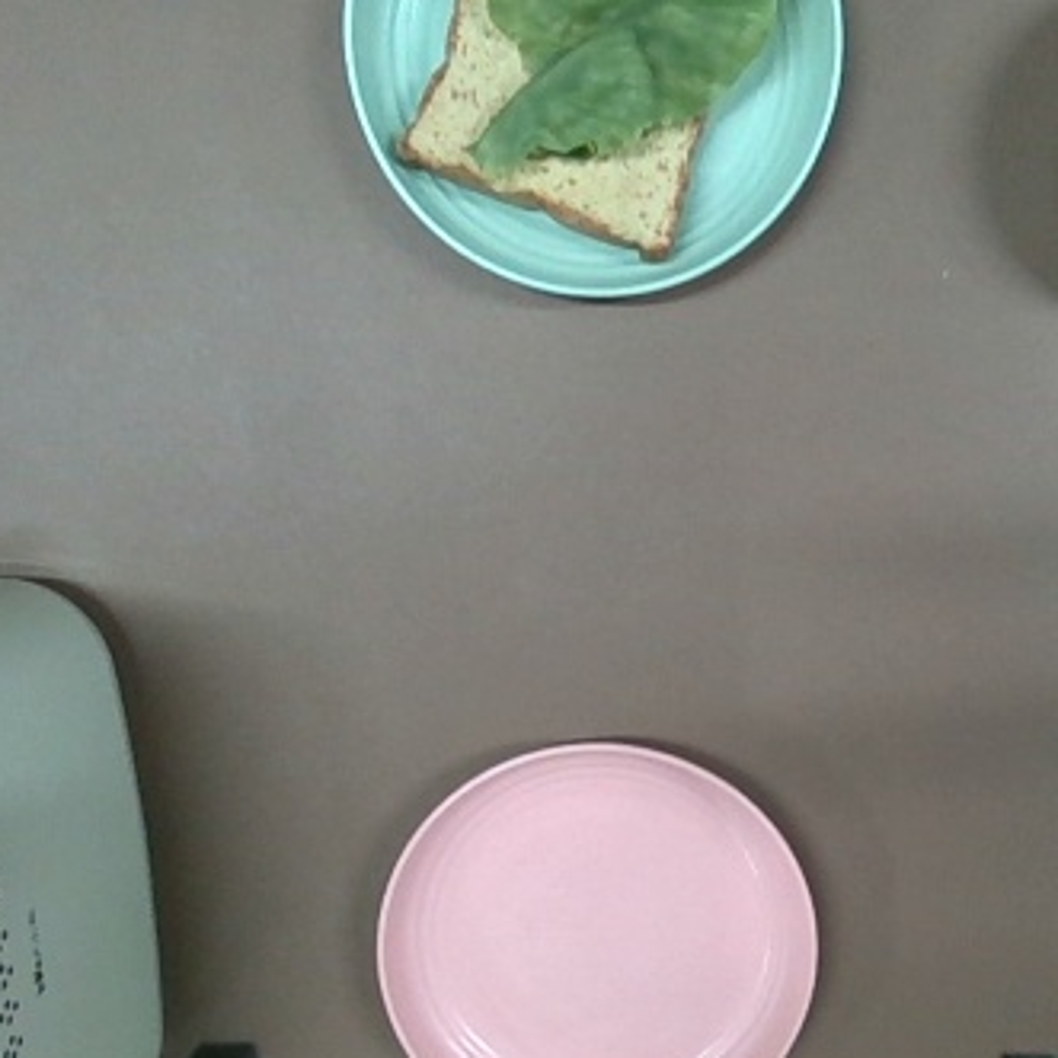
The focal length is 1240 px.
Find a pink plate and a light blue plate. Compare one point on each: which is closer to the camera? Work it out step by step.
Pink plate: at (596, 912), depth ≈ 57.6 cm
Light blue plate: at (768, 135), depth ≈ 51.2 cm
Comparison: 51.2 < 57.6
Closer: light blue plate
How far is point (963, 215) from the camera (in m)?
0.531
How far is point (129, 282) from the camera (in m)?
0.518
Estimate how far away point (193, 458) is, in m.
0.532
